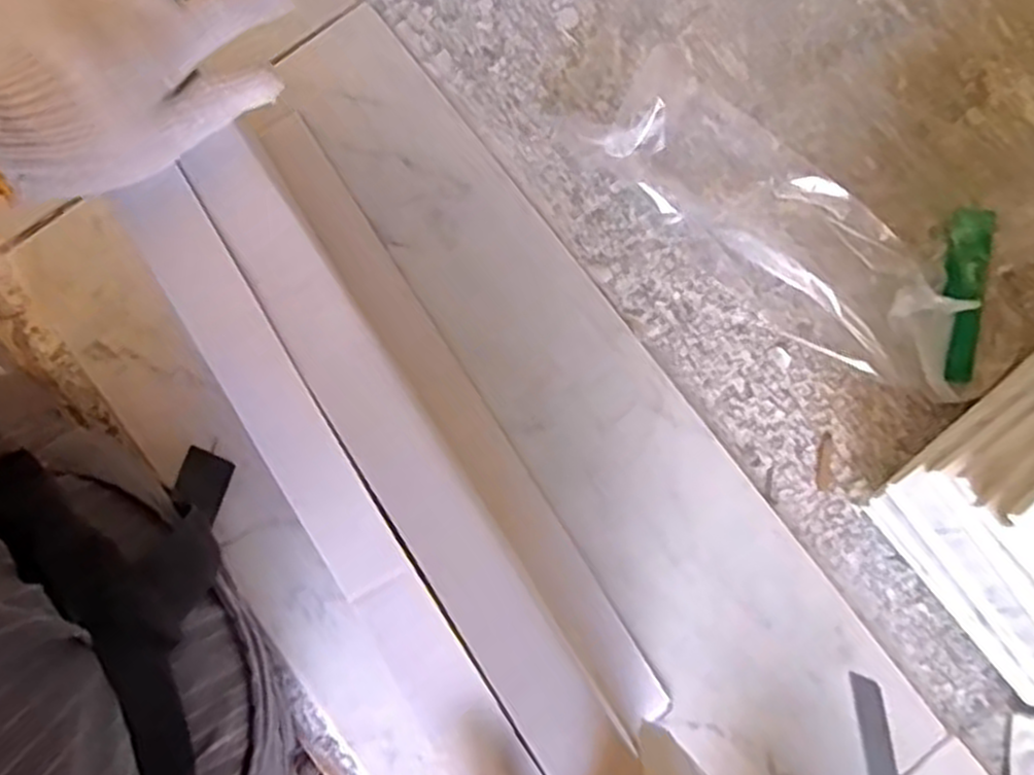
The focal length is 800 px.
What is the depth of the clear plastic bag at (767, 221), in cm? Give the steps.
Opposite edges: (617, 111), (958, 398)
Actual size ≈ 29.2 cm
Apparent size = √((958 − 617)² + (398 − 111)²) = 446 px
Distance = focal length × actual size ÷ apparent size = 800 × 29.2 ÷ 446 = 52.4 cm
